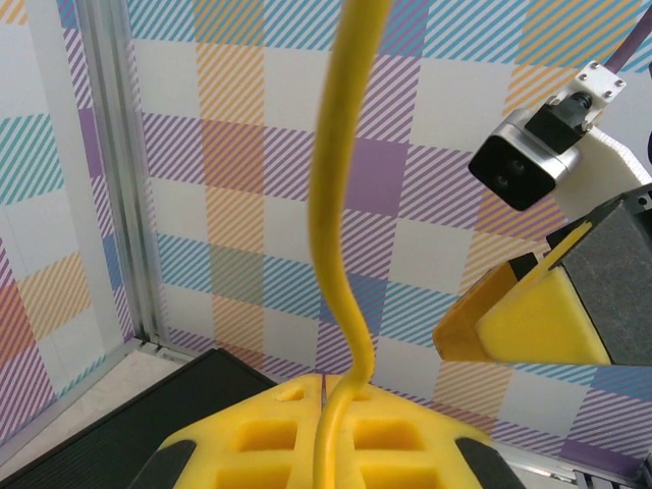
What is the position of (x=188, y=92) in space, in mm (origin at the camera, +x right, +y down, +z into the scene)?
(-164, -192, 498)

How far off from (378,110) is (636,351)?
0.36 metres

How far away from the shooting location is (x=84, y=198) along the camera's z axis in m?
0.52

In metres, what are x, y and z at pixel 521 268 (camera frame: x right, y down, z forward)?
(0.108, 0.012, 0.215)

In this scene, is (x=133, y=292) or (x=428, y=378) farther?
(x=133, y=292)

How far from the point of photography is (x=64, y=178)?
489mm

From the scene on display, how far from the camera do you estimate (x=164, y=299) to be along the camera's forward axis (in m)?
0.66

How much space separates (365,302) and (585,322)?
415 millimetres

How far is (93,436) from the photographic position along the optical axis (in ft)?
1.29

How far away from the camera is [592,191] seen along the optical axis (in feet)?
0.65

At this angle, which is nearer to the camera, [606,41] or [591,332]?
[591,332]

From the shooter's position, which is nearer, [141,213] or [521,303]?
[521,303]

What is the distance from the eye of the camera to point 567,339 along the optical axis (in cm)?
13.1

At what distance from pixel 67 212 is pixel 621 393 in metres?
0.72

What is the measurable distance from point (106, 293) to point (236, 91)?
0.35 m

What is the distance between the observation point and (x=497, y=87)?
394mm

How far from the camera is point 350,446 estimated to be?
62mm
